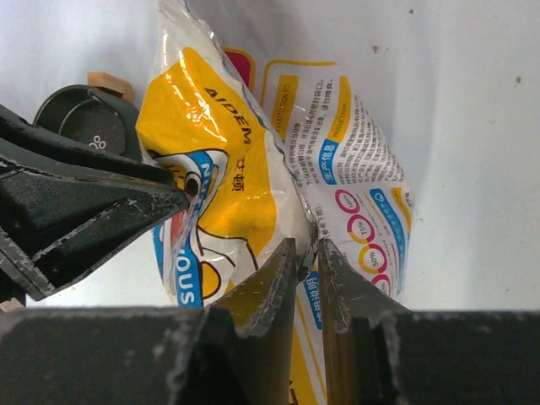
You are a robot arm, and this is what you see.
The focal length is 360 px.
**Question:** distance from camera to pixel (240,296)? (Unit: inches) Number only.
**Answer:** 3.4

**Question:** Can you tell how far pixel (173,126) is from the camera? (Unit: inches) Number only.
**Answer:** 7.5

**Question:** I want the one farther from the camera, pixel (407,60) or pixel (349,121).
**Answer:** pixel (407,60)

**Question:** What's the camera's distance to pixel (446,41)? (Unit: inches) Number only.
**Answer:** 12.9

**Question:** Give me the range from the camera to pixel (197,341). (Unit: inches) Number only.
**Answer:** 1.4

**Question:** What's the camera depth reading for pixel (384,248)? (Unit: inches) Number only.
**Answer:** 7.9

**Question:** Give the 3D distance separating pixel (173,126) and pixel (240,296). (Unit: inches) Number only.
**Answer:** 5.0

